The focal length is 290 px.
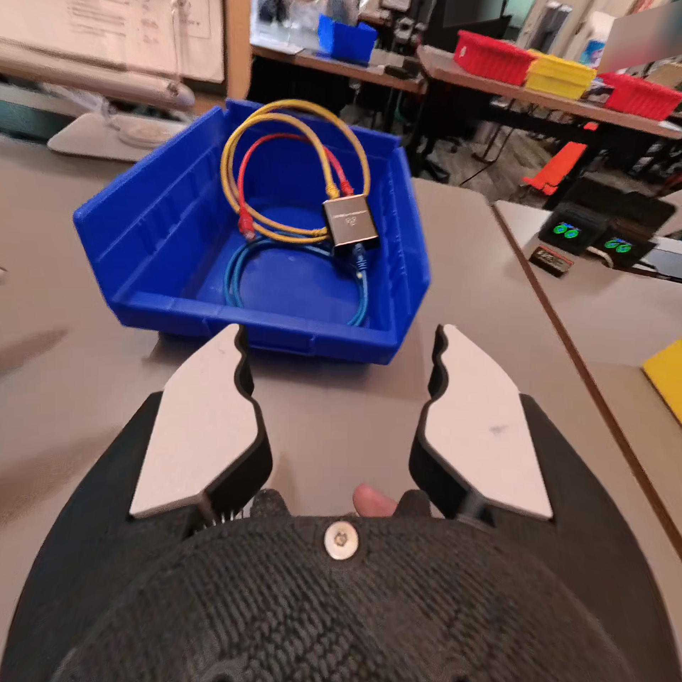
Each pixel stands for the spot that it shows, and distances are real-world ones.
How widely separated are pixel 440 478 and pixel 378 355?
15.3 centimetres

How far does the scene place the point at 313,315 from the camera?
0.283m

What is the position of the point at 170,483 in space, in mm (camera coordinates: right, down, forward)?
(-37, 31, 63)

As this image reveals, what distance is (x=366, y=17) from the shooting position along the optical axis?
2.588 metres

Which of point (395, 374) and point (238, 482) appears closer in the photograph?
point (238, 482)

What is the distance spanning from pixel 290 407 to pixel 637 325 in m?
0.467

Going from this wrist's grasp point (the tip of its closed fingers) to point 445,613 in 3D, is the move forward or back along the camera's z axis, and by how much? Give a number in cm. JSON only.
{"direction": "back", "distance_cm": 10.2}

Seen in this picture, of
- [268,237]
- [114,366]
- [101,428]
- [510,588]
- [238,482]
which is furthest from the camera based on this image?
[268,237]

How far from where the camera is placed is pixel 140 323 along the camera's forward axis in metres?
0.206

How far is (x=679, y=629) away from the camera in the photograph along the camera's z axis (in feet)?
0.580

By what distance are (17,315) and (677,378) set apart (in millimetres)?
607

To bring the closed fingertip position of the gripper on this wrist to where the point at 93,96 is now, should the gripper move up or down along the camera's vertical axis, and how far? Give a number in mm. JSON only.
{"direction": "up", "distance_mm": 345}

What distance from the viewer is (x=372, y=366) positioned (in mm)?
259

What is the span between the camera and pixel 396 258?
245 millimetres

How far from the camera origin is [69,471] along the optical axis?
172 mm

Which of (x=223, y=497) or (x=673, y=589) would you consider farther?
(x=673, y=589)

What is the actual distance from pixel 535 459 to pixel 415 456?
0.028 metres

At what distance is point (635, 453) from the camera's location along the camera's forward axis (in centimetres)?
25.3

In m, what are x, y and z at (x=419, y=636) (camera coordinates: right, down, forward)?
(0.011, 0.041, 0.040)

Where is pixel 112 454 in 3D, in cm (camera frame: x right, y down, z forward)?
(-5.4, 2.7, 6.8)

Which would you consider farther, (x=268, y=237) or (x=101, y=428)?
(x=268, y=237)

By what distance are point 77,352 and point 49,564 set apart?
229mm

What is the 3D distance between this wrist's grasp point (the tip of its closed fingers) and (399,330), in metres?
0.076

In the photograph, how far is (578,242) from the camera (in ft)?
1.537

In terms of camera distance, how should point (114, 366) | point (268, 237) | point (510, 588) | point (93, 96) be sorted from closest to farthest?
point (510, 588) < point (114, 366) < point (268, 237) < point (93, 96)

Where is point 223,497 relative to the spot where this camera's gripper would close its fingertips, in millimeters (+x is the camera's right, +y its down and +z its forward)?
(-27, 43, -80)

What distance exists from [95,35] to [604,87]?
2.056 meters
